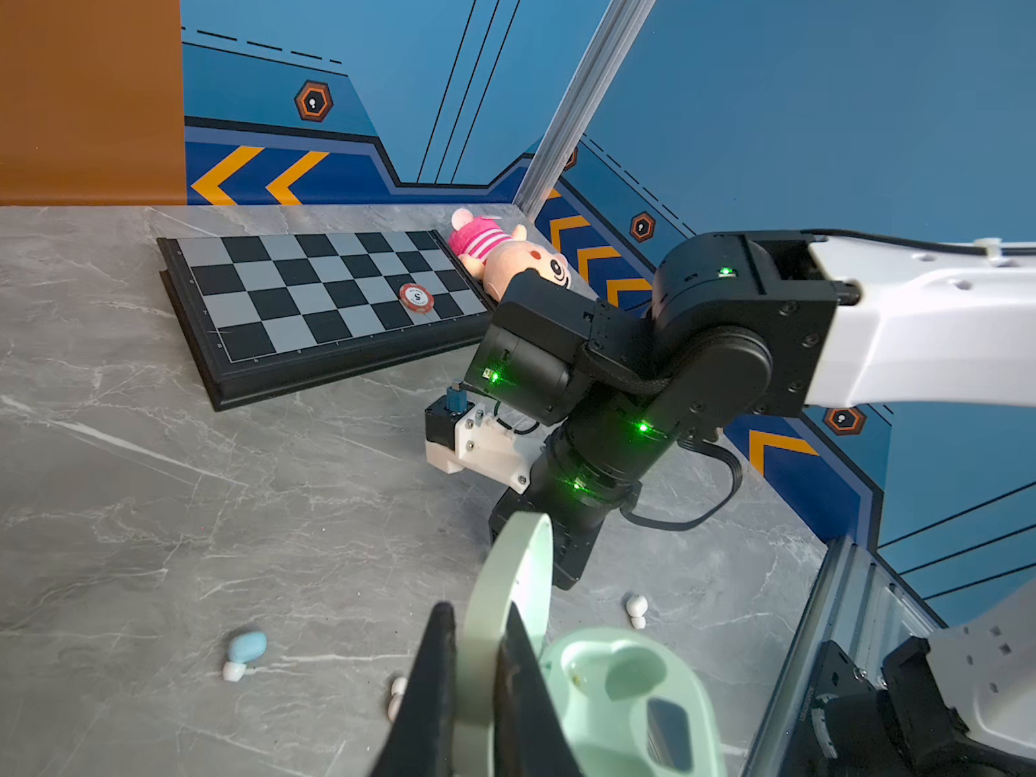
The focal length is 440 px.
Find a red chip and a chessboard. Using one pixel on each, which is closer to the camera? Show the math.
Red chip: pixel (413, 296), depth: about 49.2 cm
Chessboard: pixel (299, 310), depth: about 41.4 cm
Depths: 41.4 < 49.2
Closer to the camera: chessboard
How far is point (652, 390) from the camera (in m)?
0.214
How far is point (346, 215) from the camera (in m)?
0.606
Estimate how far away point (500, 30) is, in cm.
60.4
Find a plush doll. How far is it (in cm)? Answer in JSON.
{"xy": [492, 252], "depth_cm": 57.8}
